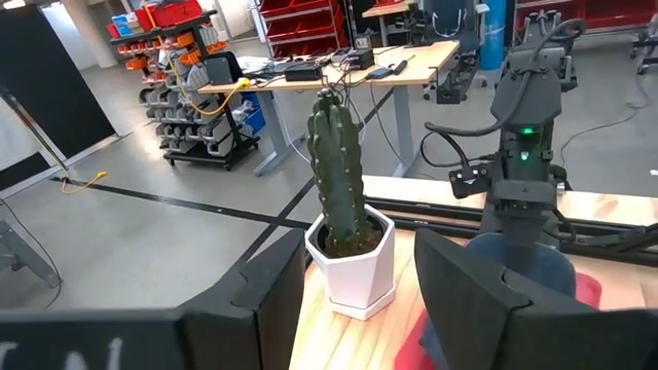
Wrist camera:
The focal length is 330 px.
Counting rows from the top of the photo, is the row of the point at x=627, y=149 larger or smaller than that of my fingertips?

smaller

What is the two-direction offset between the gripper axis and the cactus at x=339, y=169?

left by 1 mm / down by 65 mm

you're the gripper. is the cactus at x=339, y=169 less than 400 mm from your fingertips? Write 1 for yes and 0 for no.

1

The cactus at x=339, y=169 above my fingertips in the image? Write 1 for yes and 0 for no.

1

